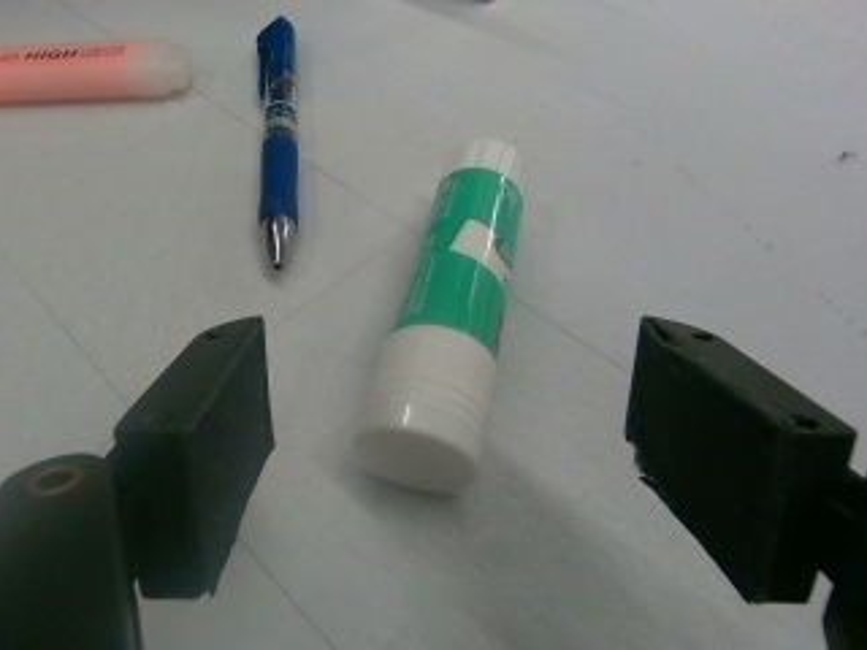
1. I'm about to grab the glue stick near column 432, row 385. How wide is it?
2.2 centimeters.
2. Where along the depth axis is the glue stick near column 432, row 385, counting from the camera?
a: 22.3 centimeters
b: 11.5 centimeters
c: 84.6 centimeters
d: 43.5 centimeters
b
